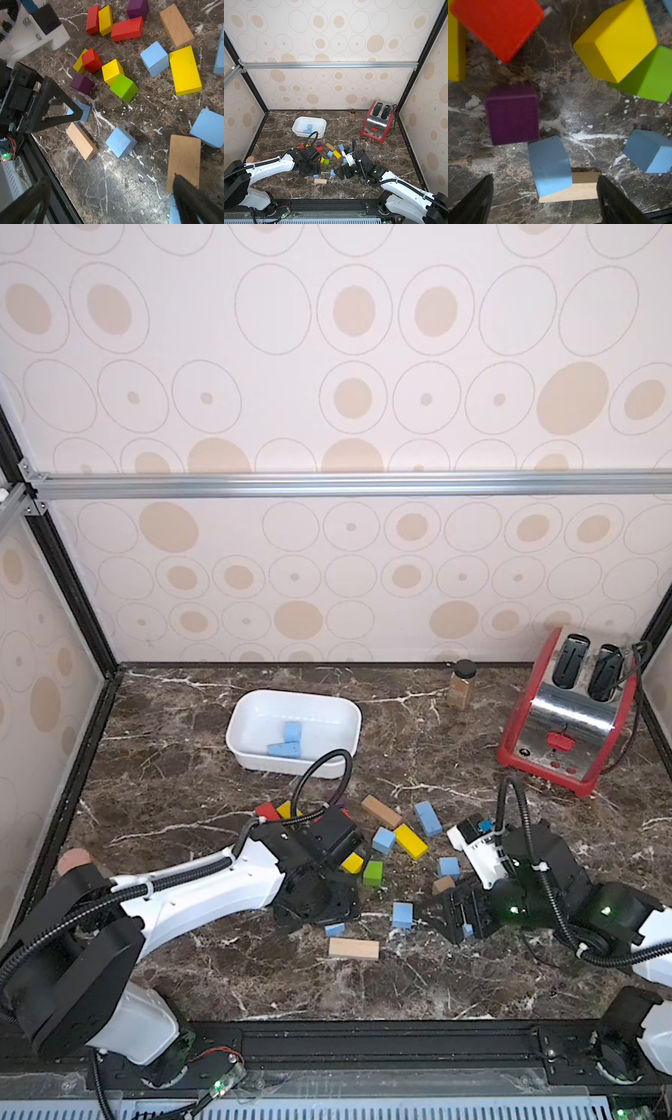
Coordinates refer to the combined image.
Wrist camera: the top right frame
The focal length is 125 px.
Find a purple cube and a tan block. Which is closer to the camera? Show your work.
Purple cube: pixel (512, 114), depth ≈ 7.1 cm
Tan block: pixel (581, 189), depth ≈ 13.4 cm
Comparison: 7.1 < 13.4
Closer: purple cube
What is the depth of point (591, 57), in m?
0.08
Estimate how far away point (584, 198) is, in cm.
14.1
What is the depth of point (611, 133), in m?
0.13
